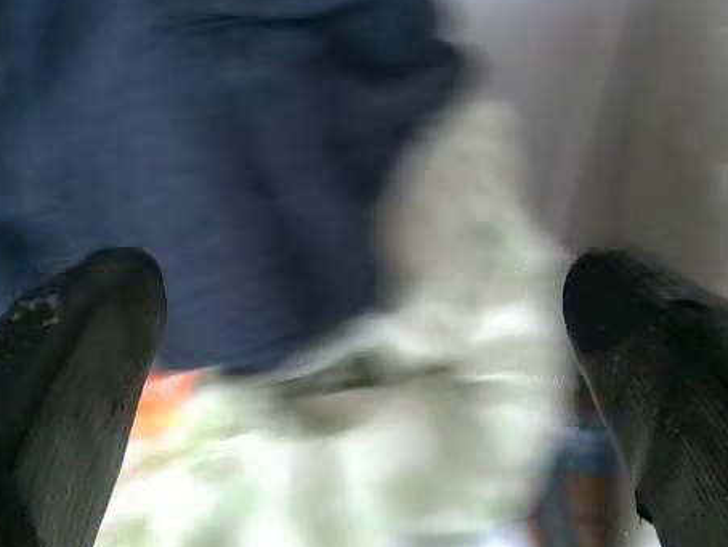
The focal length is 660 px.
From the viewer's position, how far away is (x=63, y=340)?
0.225ft

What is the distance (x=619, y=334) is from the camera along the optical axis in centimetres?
8.9

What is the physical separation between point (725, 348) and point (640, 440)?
2.1 cm

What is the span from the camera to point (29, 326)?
70 millimetres

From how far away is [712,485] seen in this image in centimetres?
7.2

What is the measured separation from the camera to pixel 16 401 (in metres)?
0.061

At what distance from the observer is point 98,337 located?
7.5 centimetres

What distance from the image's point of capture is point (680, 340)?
0.074 meters

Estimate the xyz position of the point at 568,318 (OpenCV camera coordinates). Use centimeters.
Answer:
(3.4, 0.7, 11.3)

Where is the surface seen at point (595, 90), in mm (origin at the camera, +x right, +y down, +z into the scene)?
(314, -250, 900)

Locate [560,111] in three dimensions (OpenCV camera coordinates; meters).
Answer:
(0.271, -0.225, 0.916)

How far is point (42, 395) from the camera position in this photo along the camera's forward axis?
63mm

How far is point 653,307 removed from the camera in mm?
80
